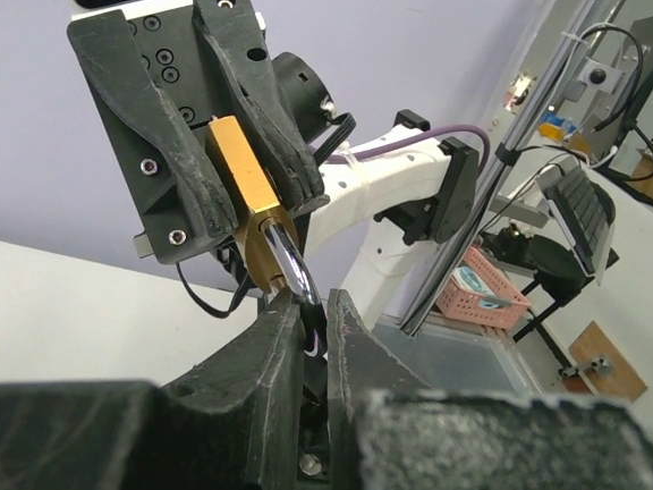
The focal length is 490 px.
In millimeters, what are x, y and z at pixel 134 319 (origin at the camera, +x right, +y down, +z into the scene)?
(-291, 112, 748)

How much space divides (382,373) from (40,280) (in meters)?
0.79

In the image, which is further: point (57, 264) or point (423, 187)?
point (57, 264)

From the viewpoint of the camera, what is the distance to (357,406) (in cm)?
3.3

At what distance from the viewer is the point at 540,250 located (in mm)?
1840

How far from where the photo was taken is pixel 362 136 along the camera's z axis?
873mm

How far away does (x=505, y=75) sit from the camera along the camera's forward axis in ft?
2.83

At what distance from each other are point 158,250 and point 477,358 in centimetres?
93.4

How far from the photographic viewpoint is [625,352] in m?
2.43

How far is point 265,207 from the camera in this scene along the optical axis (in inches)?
5.21

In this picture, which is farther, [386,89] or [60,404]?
[386,89]

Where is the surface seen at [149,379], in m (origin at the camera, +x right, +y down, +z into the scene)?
(-0.240, 0.181, 0.668)

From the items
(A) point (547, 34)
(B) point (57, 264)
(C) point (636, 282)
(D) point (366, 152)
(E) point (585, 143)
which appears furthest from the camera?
(C) point (636, 282)

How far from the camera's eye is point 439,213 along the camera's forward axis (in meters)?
0.50

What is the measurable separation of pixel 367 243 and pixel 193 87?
1.226ft

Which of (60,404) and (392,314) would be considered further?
(392,314)

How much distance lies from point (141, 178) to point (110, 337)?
0.58 m

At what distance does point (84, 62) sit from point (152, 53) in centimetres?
2.9

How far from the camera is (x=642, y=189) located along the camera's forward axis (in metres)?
2.62

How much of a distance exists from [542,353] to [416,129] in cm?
272.6

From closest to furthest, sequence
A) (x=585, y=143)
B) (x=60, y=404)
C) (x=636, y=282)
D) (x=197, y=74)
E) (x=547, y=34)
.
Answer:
(x=60, y=404), (x=197, y=74), (x=585, y=143), (x=547, y=34), (x=636, y=282)

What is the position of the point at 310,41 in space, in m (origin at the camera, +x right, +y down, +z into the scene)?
(-0.026, -0.323, 0.775)

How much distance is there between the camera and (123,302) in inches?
30.29
